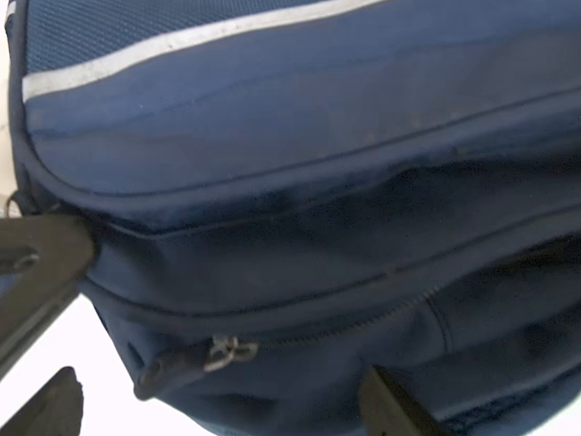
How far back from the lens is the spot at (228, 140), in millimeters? 97 millimeters.
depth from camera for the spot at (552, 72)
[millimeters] 110 millimeters.
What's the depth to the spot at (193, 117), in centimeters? 9.9 centimeters.
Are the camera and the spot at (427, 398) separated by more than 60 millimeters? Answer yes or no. Yes.
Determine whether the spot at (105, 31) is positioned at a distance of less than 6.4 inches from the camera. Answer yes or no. Yes.
